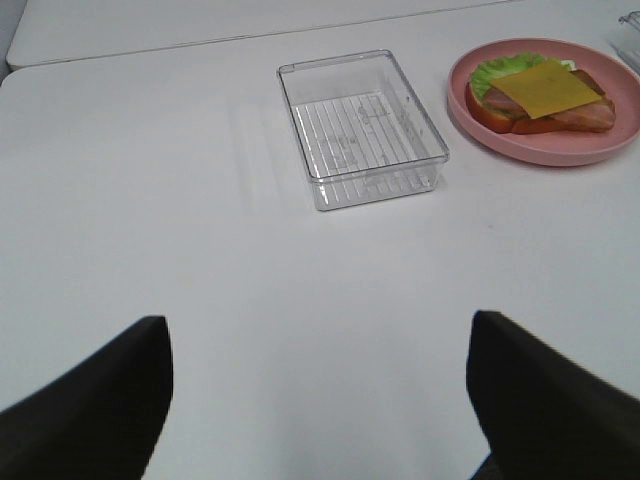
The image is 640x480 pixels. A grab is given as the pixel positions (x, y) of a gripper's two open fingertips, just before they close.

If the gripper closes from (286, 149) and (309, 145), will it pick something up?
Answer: Yes

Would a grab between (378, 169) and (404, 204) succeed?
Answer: Yes

